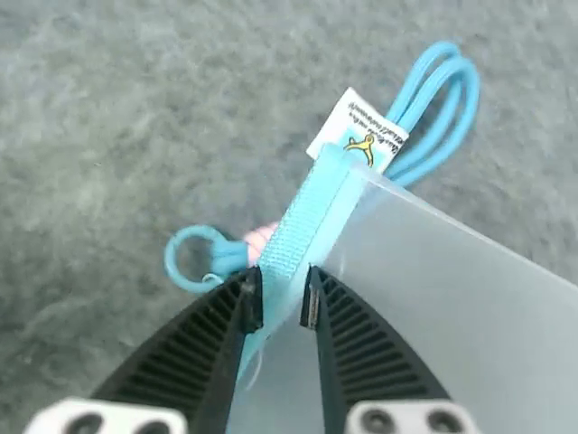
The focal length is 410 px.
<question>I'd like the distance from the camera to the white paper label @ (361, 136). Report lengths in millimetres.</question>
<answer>Somewhere near 156mm.</answer>
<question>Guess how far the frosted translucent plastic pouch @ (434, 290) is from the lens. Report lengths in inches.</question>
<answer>Depth: 6.2in.</answer>
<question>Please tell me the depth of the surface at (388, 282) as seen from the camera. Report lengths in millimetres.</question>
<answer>It's about 155mm away.</answer>
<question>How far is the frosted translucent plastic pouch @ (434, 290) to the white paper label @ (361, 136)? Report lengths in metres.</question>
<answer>My estimate is 0.066m.</answer>
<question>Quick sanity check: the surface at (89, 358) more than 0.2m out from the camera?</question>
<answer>no</answer>
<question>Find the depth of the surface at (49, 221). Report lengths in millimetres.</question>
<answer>Maybe 142mm.</answer>
